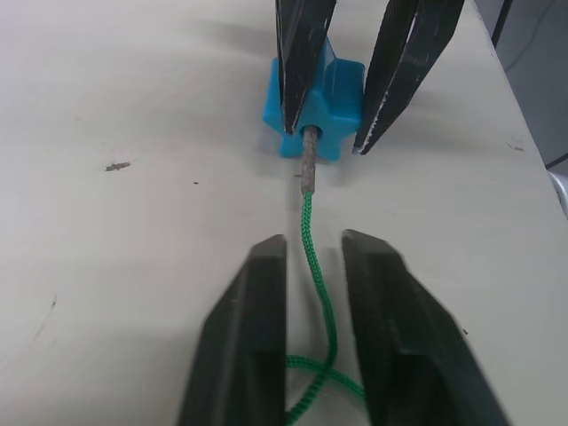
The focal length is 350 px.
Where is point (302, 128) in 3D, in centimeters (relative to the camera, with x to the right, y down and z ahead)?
(0.6, -2.7, 11.5)

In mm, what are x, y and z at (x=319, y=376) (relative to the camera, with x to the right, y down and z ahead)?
(9, 41, 86)

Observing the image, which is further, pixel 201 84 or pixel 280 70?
pixel 201 84

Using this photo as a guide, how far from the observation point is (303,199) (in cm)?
11.8

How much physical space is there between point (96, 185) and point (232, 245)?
0.161 ft

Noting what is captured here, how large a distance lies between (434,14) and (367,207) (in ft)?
0.19

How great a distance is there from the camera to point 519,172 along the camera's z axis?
14.1 cm

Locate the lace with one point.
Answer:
(308, 240)

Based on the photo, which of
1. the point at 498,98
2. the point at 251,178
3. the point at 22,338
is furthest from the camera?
the point at 498,98

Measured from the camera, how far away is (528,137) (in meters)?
0.15

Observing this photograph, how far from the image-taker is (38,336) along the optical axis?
0.287 feet

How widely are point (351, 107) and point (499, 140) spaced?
0.08 m

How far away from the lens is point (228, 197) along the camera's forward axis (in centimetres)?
11.5

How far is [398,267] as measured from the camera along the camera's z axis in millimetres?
76

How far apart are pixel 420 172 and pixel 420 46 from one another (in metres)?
0.05

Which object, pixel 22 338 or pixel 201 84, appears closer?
pixel 22 338

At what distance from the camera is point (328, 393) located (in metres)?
0.09

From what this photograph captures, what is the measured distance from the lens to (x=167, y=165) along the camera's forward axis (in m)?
0.12
